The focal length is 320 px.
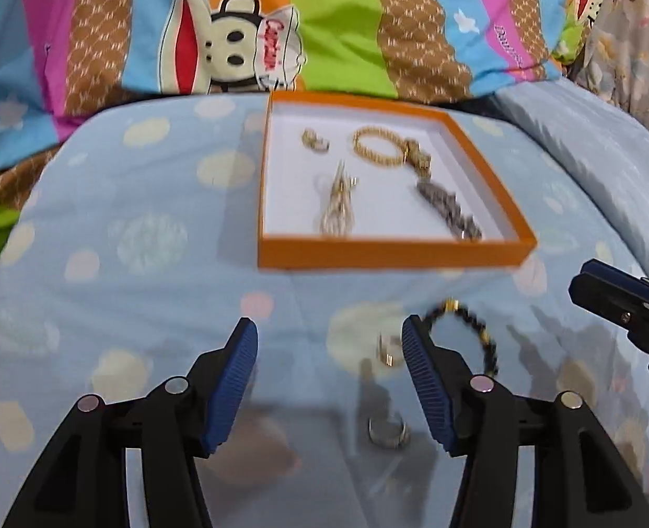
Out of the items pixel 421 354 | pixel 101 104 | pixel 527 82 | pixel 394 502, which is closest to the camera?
pixel 421 354

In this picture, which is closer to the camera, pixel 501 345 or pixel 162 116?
pixel 501 345

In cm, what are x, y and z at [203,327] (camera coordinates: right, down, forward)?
(-6.8, 3.7, 16.9)

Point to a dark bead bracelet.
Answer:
(477, 335)

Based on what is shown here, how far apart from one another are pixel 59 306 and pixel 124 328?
0.182 ft

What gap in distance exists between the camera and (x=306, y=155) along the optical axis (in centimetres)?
27.6

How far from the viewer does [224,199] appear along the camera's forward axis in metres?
0.230

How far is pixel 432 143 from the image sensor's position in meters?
0.330

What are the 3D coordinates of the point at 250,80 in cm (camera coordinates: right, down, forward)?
(-10.2, -24.6, 37.6)

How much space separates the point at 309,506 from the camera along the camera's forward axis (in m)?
0.121

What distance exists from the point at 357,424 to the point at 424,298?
3.64 inches

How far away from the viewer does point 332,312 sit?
0.187m

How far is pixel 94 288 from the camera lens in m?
0.168

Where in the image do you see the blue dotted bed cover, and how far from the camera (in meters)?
(128, 233), 0.197 meters

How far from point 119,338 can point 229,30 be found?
0.399 metres

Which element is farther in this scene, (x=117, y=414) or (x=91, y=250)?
(x=91, y=250)

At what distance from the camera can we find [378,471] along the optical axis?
0.136 metres

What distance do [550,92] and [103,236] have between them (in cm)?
83.6

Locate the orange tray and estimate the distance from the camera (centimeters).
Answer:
[396,251], 19.6 centimeters

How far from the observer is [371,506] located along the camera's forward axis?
0.124m
